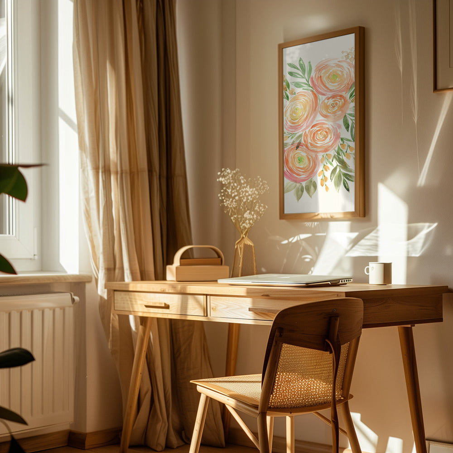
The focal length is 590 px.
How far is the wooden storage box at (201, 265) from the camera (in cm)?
240.0
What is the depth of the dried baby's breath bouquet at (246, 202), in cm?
255.5
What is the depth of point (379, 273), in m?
2.074
